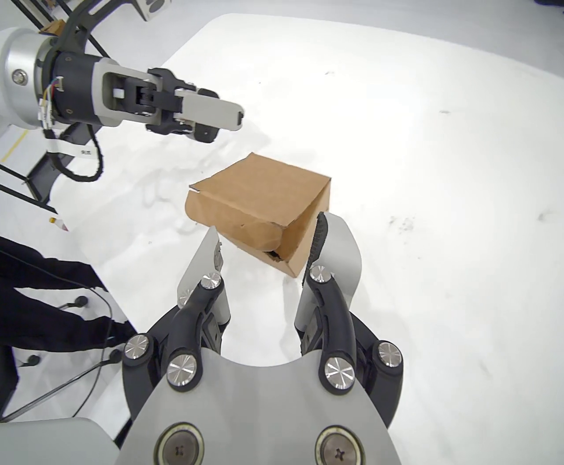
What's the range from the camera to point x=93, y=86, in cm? 15.0cm
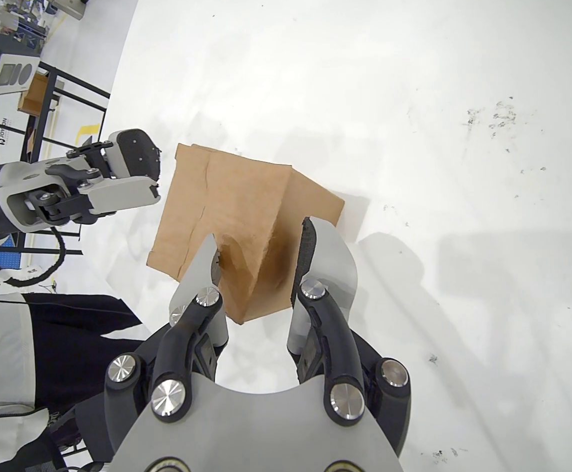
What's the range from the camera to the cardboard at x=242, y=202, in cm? 11.4cm
